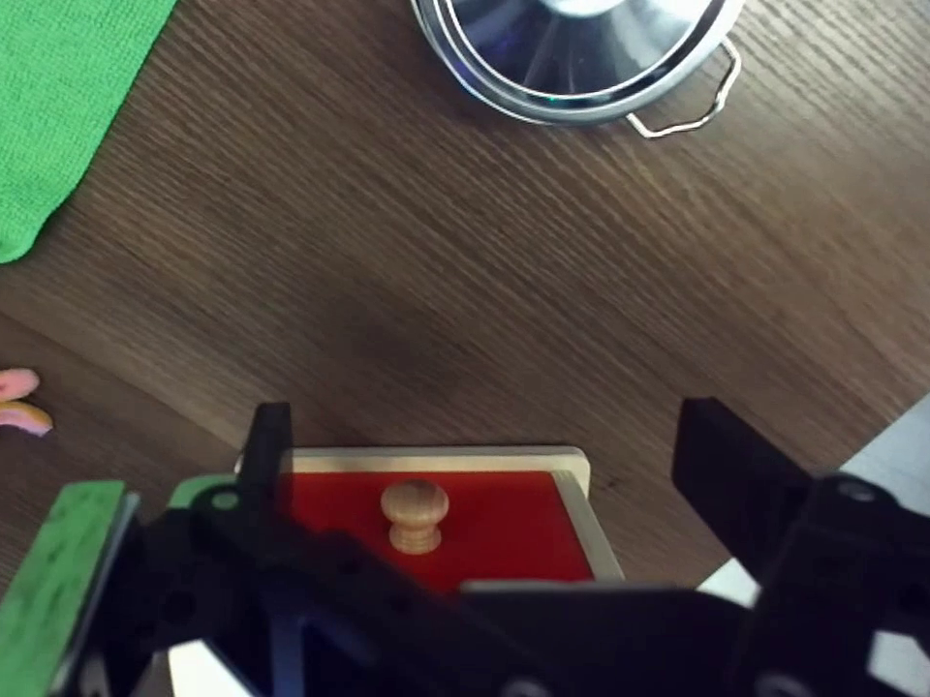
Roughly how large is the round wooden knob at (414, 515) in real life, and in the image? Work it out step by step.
Physical size ≈ 2.5 cm
Edge pixels: (414, 479), (414, 554)
Size in pixels = 554 - 479 = 75 px
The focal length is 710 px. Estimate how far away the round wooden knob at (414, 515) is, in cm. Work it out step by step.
Distance = focal length * physical size / size in pixels = 710 * 2.5 / 75 = 23.7 cm
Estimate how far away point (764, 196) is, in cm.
26.4
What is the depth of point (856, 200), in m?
0.263
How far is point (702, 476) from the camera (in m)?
0.150
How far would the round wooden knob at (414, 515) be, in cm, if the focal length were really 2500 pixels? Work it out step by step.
Distance = focal length * physical size / size in pixels = 2500 * 2.5 / 75 = 83.3 cm
